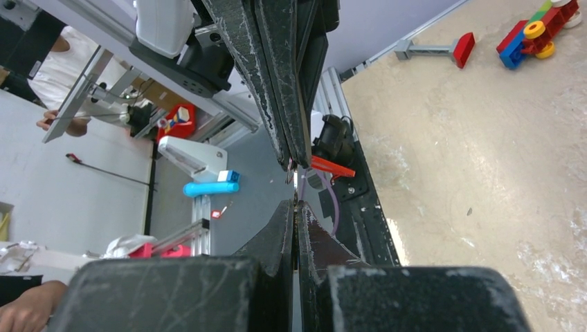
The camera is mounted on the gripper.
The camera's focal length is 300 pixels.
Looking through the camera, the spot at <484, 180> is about 508 mm away.
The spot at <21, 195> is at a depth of 1998 mm.
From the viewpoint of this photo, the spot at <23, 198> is 2000 mm away.
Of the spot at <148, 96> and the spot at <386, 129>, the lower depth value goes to the spot at <386, 129>.
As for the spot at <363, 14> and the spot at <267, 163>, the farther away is the spot at <267, 163>.
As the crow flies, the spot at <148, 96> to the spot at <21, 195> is 1586 mm.
